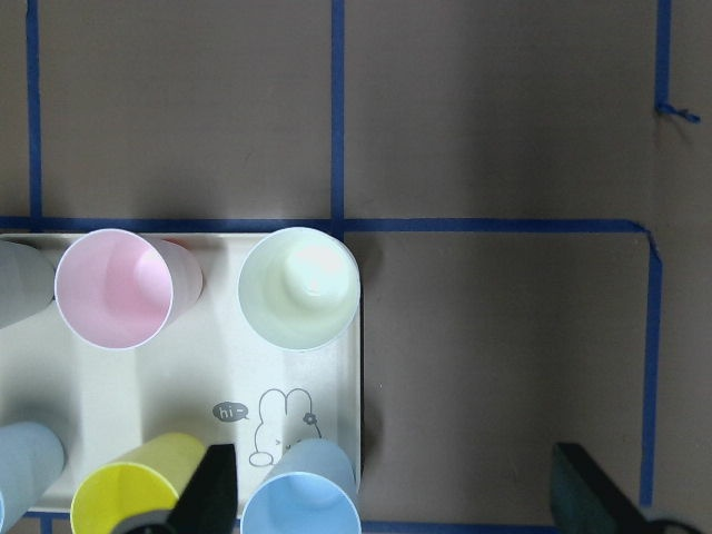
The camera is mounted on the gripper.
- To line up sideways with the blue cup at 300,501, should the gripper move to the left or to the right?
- Left
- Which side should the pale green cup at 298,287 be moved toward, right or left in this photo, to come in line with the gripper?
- Right
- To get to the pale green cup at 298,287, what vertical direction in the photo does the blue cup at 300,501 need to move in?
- Up
